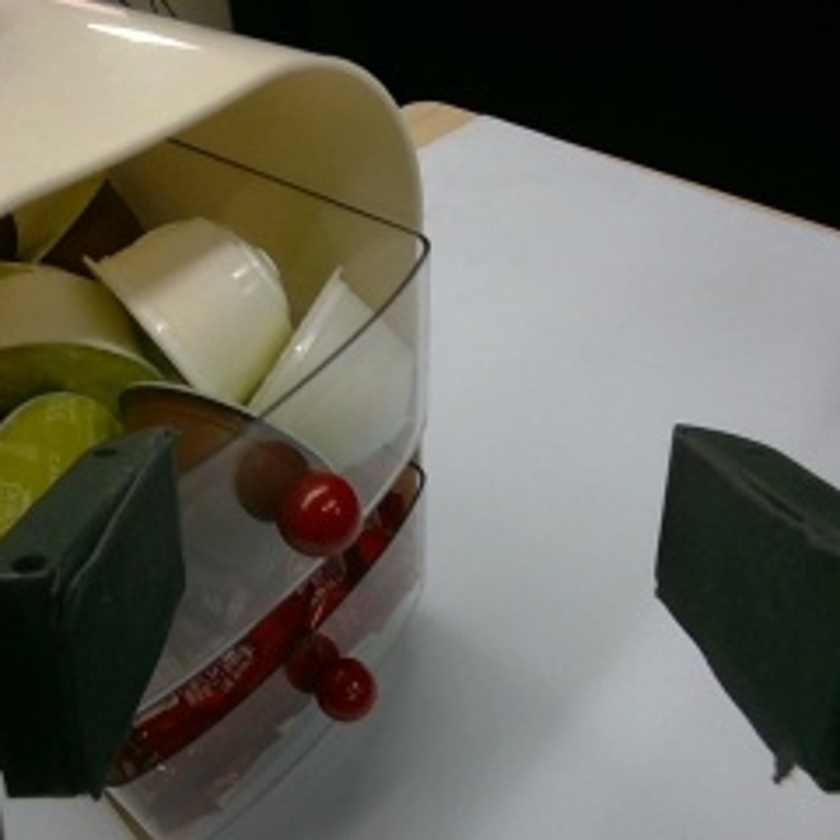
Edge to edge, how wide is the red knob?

1.7cm.

